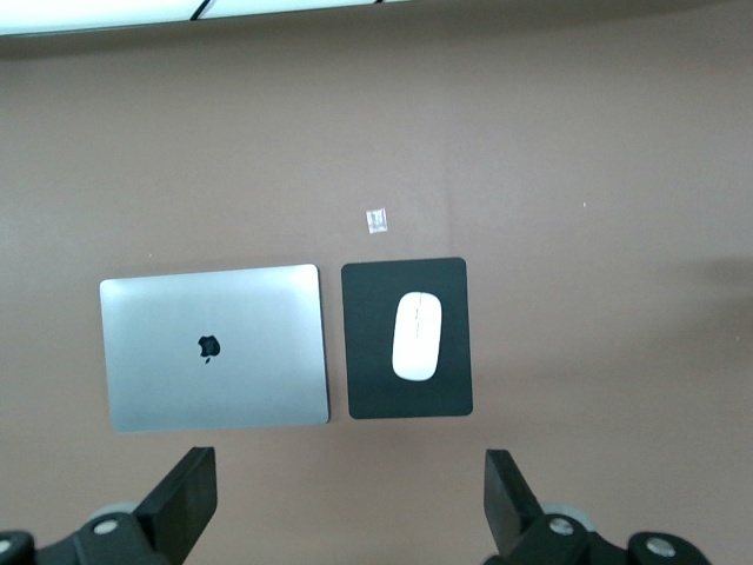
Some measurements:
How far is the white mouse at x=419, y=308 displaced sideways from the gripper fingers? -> 6.0 cm to the right
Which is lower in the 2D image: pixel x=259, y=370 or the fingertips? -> the fingertips
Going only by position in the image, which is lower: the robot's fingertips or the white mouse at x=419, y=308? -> the robot's fingertips
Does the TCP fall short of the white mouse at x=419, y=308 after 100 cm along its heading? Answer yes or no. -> no
